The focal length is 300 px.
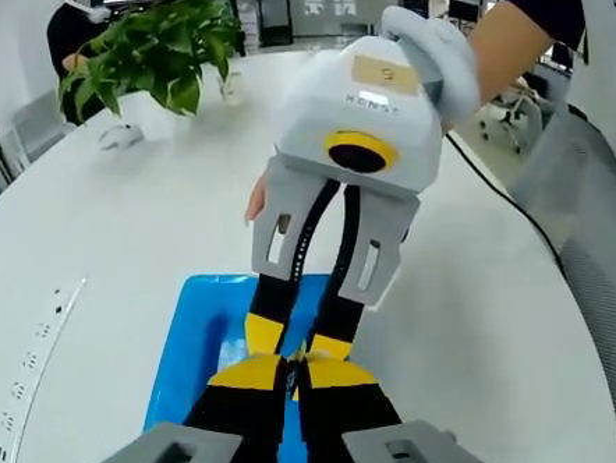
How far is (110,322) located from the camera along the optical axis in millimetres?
237

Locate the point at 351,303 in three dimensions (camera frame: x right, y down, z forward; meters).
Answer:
(0.023, 0.037, 0.149)

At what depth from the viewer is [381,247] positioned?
5.98 inches

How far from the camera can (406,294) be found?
0.857ft

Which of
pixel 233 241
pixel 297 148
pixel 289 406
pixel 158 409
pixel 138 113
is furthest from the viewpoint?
pixel 138 113

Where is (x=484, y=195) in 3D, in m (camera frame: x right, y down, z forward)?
(0.258, -0.050, 0.371)

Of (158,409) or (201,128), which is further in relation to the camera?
(201,128)

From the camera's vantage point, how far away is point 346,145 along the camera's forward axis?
0.106 metres

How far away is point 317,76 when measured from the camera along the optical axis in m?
0.097

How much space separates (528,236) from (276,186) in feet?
1.124

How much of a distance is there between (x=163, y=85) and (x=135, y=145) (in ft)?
0.654

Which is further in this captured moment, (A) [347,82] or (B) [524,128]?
(B) [524,128]

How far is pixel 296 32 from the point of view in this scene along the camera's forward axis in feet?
16.932

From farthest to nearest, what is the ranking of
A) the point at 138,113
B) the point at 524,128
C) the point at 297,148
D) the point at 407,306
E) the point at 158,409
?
the point at 524,128 → the point at 138,113 → the point at 407,306 → the point at 158,409 → the point at 297,148

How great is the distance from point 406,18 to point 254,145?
429 mm

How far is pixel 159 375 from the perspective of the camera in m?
0.154

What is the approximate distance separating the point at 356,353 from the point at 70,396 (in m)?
0.265

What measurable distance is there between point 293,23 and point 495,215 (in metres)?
6.412

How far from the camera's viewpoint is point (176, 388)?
0.167 m

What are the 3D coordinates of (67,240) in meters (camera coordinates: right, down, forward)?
(-0.358, 0.017, 0.331)

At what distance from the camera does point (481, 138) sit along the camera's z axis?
2184 millimetres

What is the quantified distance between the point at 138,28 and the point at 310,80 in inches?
20.96

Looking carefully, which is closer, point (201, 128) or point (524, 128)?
point (201, 128)
